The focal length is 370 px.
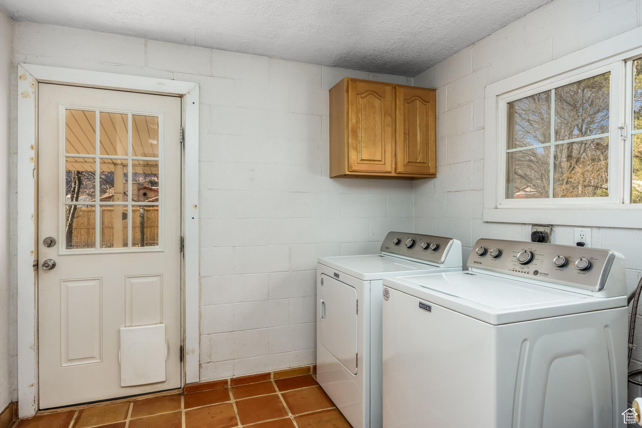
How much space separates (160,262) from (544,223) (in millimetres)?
2299

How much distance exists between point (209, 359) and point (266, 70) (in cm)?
205

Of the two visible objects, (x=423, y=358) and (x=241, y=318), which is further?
(x=241, y=318)

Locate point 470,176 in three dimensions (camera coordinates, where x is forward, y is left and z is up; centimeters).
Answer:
(244, -100, 25)

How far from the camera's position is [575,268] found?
1.48 m

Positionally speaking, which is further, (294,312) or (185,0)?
(294,312)

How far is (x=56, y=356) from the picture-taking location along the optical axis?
7.26 feet

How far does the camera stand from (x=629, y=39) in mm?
1567

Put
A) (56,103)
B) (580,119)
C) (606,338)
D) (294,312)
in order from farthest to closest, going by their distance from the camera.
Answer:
(294,312), (56,103), (580,119), (606,338)

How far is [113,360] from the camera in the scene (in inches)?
91.0

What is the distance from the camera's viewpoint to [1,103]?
196 centimetres

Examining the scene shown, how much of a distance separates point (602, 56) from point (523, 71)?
43cm

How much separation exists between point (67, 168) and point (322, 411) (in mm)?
2152

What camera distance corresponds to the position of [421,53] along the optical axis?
255 centimetres

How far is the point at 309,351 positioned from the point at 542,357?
180cm

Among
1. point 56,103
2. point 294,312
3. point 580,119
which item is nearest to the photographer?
point 580,119

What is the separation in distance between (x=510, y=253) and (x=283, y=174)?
61.3 inches

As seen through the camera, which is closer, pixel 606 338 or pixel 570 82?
pixel 606 338

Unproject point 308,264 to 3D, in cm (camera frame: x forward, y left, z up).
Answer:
(272, 9, -38)

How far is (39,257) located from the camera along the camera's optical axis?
2178 mm

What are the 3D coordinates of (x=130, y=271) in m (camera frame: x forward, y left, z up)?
(2.34, 1.22, -0.37)

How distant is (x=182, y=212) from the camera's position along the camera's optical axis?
8.00ft

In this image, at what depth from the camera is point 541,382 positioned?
124cm
